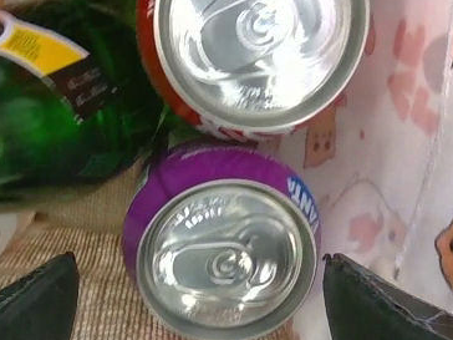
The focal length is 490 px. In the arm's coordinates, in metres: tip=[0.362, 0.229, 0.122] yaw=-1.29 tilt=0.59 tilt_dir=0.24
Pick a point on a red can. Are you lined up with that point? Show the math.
Red can: pixel (253, 18)
Going straight down, the gripper lands at: (199, 270)
Offset right in the image ≈ 0.014 m
Offset up in the image ≈ 0.072 m
Image right, in the arm's axes = (cos(yaw), sin(yaw)) = (cos(-1.29), sin(-1.29)) = (0.277, -0.961)
Image up, in the arm's axes = (-sin(yaw), cos(yaw)) = (0.961, 0.277)
Move = offset right · image right + offset up · image up = 0.014 · (0.277, -0.961) + 0.072 · (0.961, 0.277) = (0.073, 0.006) m
Goal = tip + move = (0.362, 0.229) + (0.073, 0.006) = (0.435, 0.235) m
Distance to move = √(0.073² + 0.006²) = 0.073 m
Lined up (within 0.02 m)? 0.073 ≥ 0.02, so no
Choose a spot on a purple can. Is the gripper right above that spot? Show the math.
Purple can: pixel (223, 244)
Going straight down, the gripper lands at: (199, 270)
Offset right in the image ≈ 0.008 m
Offset up in the image ≈ 0.008 m
Image right, in the arm's axes = (cos(yaw), sin(yaw)) = (cos(-1.29), sin(-1.29)) = (0.277, -0.961)
Image up, in the arm's axes = (-sin(yaw), cos(yaw)) = (0.961, 0.277)
Move = offset right · image right + offset up · image up = 0.008 · (0.277, -0.961) + 0.008 · (0.961, 0.277) = (0.010, -0.005) m
Goal = tip + move = (0.362, 0.229) + (0.010, -0.005) = (0.372, 0.224) m
Distance to move = √(0.010² + (-0.005)²) = 0.011 m
Lined up (within 0.02 m)? 0.011 < 0.02, so yes
